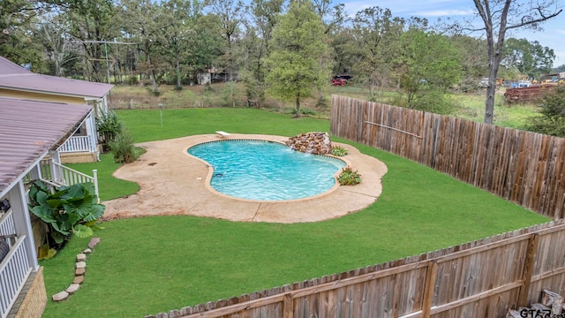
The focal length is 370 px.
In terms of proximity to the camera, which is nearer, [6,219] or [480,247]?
[480,247]

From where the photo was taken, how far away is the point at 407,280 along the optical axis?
14.5 feet

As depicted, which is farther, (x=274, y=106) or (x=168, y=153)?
(x=274, y=106)

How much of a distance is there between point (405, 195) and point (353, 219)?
2.55m

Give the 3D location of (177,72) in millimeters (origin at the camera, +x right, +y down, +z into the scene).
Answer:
(-11104, -9137, 39688)

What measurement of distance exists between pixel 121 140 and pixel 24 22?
15.7m

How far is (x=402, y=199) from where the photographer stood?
10586 millimetres

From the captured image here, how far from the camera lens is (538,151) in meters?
9.48

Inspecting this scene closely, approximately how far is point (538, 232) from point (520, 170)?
18.9ft

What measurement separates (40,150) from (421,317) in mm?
5301

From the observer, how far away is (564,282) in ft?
18.8

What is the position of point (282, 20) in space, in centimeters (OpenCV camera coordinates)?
(3, -898, 2430)

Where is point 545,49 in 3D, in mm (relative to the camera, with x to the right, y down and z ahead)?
(48337, -20066, 68812)

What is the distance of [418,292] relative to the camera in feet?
14.9

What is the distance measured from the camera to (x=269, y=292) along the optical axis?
372 cm

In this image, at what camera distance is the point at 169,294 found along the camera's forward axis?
5.88m

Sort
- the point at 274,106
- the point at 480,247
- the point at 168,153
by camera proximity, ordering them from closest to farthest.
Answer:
1. the point at 480,247
2. the point at 168,153
3. the point at 274,106

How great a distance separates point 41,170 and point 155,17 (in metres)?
32.3

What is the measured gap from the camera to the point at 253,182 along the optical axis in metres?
13.4

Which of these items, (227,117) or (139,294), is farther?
(227,117)

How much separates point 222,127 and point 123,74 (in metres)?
37.4

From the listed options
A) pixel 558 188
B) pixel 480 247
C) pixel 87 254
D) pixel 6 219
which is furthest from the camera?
pixel 558 188

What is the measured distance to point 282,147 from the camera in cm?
1795
